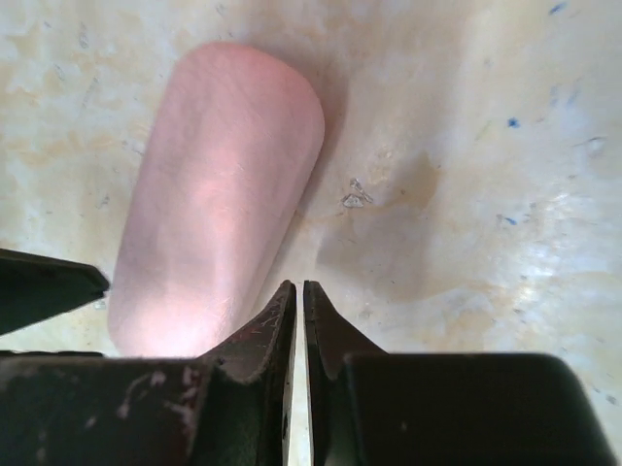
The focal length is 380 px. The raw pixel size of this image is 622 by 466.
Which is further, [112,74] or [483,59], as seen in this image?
[112,74]

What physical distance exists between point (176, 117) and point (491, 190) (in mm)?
116

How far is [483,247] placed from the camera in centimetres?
14.3

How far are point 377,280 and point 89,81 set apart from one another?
6.76 inches

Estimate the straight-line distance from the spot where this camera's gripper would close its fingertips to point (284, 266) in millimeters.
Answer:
29

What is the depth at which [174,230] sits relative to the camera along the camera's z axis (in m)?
0.146

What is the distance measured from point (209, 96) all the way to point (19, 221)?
18.7 centimetres

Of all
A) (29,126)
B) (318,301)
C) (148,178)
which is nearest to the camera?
(318,301)

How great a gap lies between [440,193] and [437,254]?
24 millimetres

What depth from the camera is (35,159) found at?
21.7cm

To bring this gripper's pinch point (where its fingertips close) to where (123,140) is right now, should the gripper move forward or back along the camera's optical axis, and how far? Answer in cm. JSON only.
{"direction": "forward", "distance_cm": 4.2}

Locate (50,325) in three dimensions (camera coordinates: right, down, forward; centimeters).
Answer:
(-17.4, 6.0, 25.1)

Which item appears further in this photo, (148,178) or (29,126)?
(29,126)

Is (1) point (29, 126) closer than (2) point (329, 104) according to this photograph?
No

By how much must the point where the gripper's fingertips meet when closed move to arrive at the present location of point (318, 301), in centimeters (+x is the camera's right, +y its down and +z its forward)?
(0.6, 0.0, -3.1)

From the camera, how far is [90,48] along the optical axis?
184mm

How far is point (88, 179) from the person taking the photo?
0.206 metres

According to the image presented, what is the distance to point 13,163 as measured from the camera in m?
0.224

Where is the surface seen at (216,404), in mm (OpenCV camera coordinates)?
(-10, 18, 41)

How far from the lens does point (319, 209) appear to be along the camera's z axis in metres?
0.163

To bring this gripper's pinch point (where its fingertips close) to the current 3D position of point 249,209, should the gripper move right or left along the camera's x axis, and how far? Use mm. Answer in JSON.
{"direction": "left", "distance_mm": 18}

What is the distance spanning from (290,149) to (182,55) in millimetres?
79

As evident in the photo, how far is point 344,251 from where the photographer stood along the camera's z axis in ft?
0.537

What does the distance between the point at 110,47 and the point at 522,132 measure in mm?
184

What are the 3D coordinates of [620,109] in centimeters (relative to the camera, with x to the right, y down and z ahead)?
(9.7, -4.0, 11.9)

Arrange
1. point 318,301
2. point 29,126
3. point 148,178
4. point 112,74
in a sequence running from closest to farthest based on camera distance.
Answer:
1. point 318,301
2. point 148,178
3. point 112,74
4. point 29,126

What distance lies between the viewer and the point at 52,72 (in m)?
0.196
